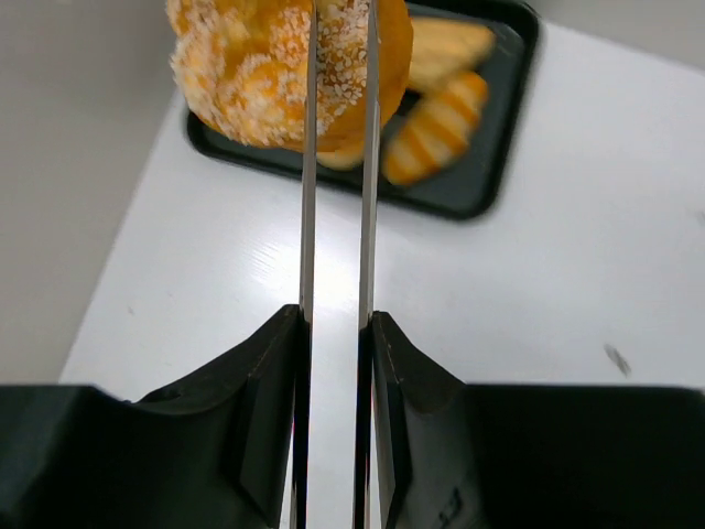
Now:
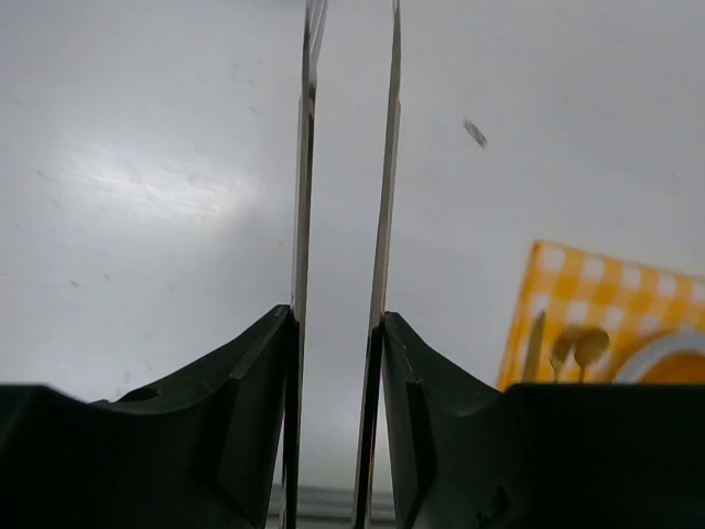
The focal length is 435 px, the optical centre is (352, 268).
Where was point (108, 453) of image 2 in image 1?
on the gripper
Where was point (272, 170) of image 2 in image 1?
hidden
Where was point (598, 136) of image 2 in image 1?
out of view
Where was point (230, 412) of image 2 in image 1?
on the gripper
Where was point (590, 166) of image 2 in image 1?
out of view
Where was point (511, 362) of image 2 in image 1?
out of view
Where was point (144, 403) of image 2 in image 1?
on the gripper
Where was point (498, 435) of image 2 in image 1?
on the gripper
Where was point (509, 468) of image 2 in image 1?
on the gripper
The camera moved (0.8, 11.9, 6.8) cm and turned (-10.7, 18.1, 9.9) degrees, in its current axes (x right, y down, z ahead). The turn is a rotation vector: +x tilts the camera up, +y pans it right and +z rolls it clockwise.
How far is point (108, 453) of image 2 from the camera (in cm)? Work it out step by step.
Same point in image 1: it moves with the camera, so can't triangulate
Estimated depth ≈ 4.8 cm
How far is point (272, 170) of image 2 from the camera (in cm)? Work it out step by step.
Same point in image 1: hidden, so can't triangulate
Estimated depth ≈ 39.0 cm
